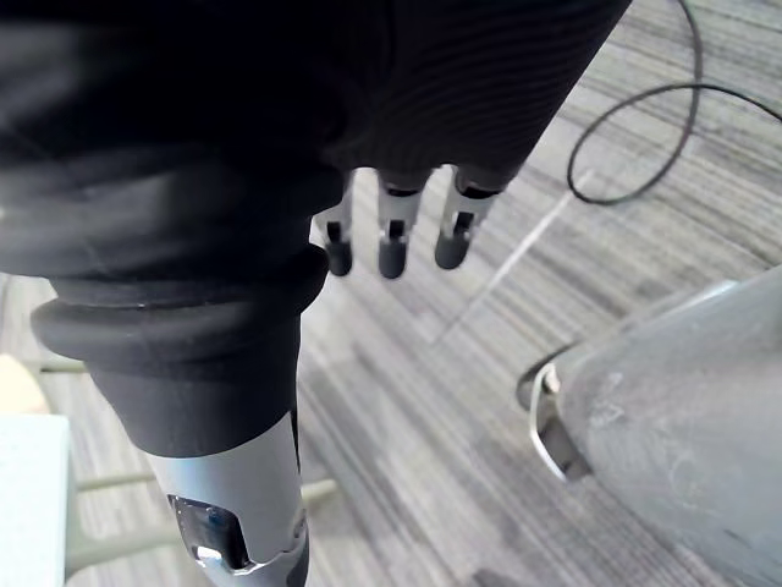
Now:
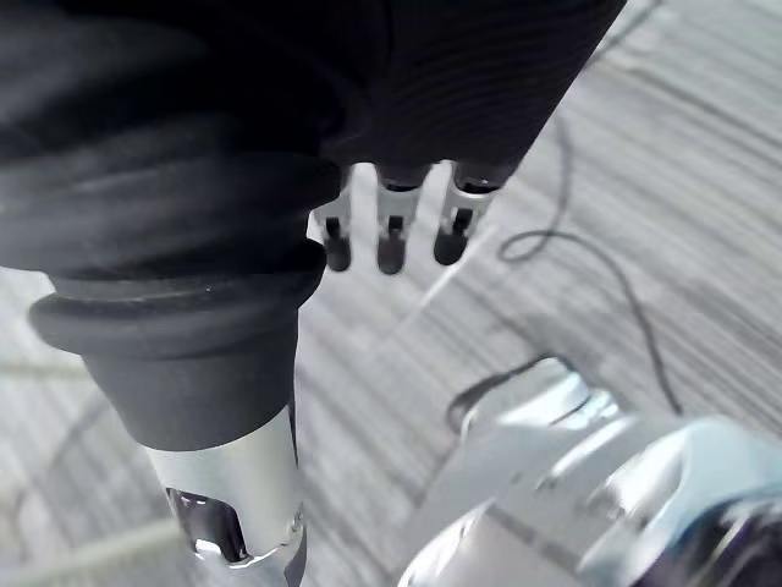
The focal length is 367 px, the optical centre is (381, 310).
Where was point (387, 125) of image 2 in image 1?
on the gripper
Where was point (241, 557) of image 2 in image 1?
on the gripper
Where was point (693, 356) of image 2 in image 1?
out of view
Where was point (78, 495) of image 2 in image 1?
hidden
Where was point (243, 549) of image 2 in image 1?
on the gripper
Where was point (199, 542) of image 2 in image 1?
on the gripper
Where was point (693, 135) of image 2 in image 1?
out of view
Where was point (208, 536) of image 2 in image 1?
on the gripper
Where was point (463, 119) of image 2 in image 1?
on the gripper
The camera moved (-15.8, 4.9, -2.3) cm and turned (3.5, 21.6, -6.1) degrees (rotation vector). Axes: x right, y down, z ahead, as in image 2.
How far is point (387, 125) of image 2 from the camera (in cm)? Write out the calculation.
Match in image 1: it moves with the camera, so can't triangulate
Depth: about 7.0 cm
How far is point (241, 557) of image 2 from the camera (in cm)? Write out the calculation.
Match in image 1: it moves with the camera, so can't triangulate
Depth: about 7.3 cm
